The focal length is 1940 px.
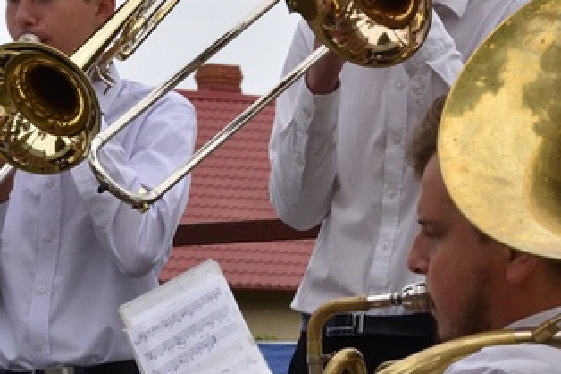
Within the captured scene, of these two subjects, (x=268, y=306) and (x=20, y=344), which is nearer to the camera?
(x=20, y=344)

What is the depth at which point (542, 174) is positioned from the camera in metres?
2.78

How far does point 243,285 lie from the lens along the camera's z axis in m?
21.2

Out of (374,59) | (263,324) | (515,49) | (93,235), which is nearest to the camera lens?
(515,49)

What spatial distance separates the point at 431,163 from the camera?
3.22 m

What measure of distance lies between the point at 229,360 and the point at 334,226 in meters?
0.86

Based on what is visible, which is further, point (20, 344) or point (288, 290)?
point (288, 290)

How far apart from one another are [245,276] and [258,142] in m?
2.18

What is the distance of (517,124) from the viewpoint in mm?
2827

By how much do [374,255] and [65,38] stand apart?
1036 mm

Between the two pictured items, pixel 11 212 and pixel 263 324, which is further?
pixel 263 324

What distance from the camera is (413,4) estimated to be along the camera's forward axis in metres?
3.77

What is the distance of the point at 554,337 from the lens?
2.95 m

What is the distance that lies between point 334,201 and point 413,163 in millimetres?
667

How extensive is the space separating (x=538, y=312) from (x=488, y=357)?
0.19 metres

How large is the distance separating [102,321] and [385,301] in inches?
45.5

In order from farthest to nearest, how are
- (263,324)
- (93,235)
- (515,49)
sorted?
(263,324)
(93,235)
(515,49)

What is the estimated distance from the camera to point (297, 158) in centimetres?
410

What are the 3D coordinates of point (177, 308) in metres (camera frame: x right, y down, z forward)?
(-0.18, 0.21, 3.35)

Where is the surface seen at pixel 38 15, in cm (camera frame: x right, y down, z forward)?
(-58, -41, 465)

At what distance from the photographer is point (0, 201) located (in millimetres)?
4410

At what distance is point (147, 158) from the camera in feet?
14.8

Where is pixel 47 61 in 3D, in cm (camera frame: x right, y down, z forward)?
(-49, -26, 409)
